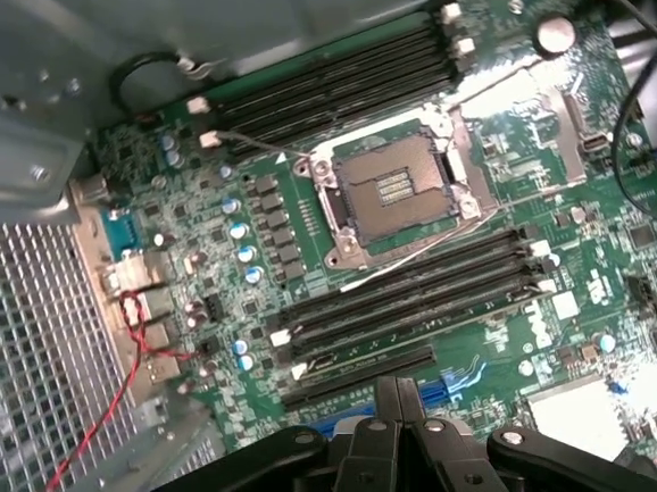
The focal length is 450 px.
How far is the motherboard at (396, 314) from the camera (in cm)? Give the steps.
Physical size ≈ 28.2 cm
Edges: (184, 394), (650, 219)
Apparent size = sqrt((650 - 184)^2 + (394 - 219)^2) = 498 px
Depth = focal length * physical size / apparent size = 450 * 28.2 / 498 = 25.5 cm
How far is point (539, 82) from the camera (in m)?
0.254
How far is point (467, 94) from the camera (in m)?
0.255
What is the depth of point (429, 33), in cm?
25.3
